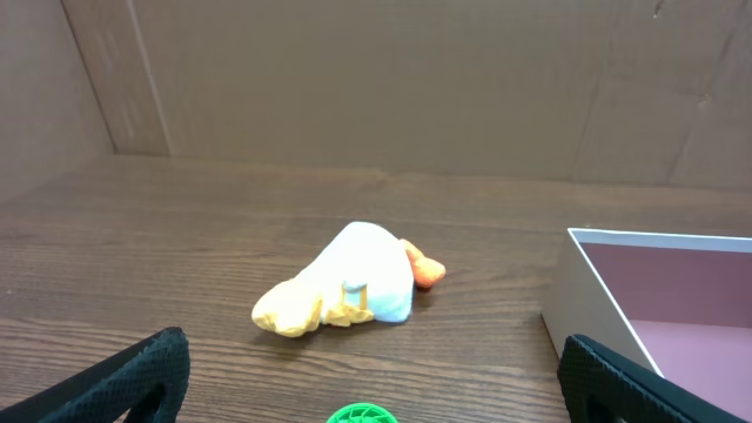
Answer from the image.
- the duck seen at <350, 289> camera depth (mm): 297
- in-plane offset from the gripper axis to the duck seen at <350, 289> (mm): 20 left; 112 down
